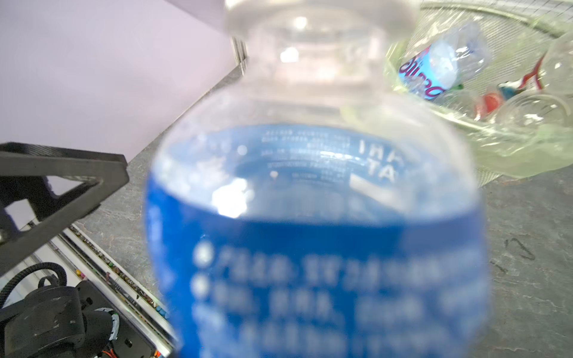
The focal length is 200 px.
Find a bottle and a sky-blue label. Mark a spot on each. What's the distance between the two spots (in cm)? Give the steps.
Bottle: at (436, 65), depth ≈ 26.9 cm
Sky-blue label: at (416, 67), depth ≈ 28.2 cm
Offset across the image ≈ 1.9 cm
Depth offset = 28.2 − 26.9 = 1.3 cm
Total distance = √(offset across the image² + depth offset²) = √(1.9² + 1.3²) = 2.3 cm
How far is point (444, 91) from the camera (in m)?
0.273
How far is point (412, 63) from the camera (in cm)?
29.3
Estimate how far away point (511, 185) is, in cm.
46.5
